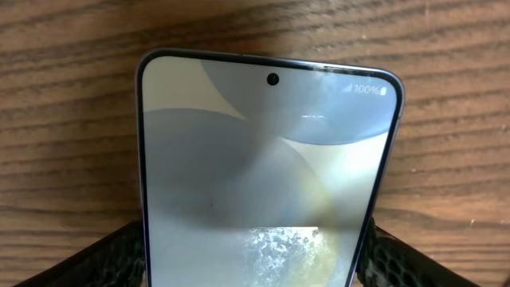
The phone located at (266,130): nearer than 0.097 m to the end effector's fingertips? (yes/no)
Yes
